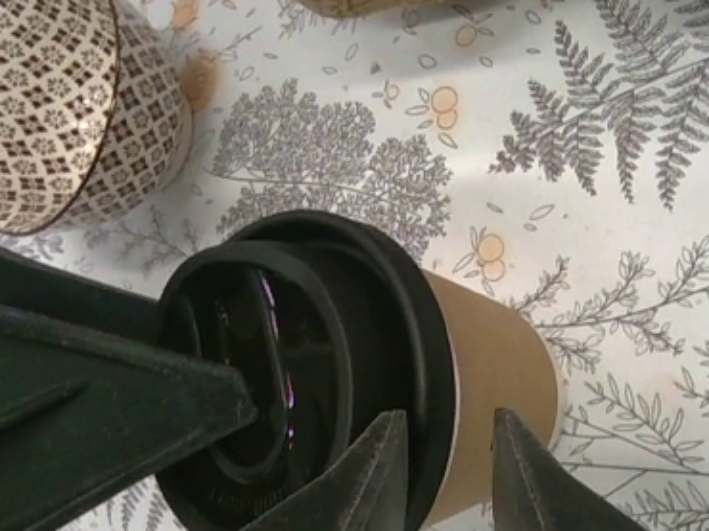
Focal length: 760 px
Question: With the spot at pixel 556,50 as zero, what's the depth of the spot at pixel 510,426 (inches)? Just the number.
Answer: -4.9

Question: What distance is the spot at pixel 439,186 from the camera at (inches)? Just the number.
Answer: 10.8

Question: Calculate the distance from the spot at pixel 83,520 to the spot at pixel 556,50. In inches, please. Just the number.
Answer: 12.3

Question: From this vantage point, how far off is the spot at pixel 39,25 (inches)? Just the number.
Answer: 14.6

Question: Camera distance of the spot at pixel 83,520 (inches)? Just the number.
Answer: 15.1

